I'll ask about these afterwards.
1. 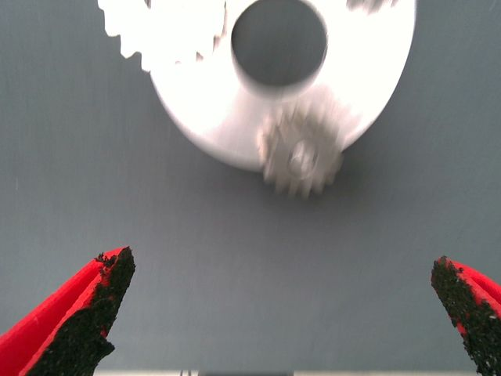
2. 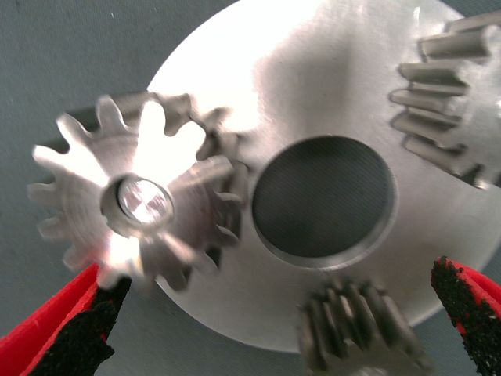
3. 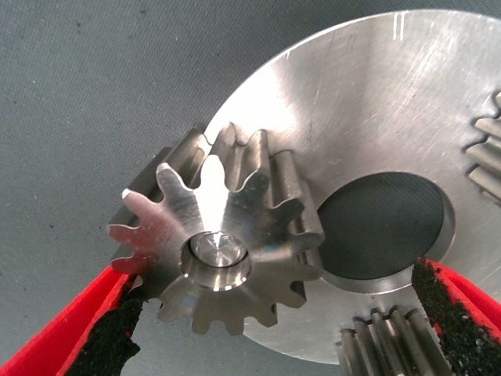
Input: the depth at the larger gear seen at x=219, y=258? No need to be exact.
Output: 3 inches
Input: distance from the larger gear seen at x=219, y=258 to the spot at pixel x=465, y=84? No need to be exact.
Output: 3 inches
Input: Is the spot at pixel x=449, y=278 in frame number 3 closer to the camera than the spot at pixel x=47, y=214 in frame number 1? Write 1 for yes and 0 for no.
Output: 1
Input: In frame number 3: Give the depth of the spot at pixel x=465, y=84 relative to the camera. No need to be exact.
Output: 3 inches
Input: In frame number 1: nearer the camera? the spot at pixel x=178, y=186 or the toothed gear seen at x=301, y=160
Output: The toothed gear seen at x=301, y=160
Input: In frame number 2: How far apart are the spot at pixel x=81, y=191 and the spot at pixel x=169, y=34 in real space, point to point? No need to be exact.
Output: 2 inches
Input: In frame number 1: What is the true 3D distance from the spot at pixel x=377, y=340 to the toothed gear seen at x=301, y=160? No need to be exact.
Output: 8 inches
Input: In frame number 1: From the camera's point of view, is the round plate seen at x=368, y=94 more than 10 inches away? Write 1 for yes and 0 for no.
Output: 0
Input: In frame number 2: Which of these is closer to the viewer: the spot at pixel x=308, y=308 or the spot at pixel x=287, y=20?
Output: The spot at pixel x=287, y=20
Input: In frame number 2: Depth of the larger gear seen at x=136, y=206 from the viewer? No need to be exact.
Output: 3 inches
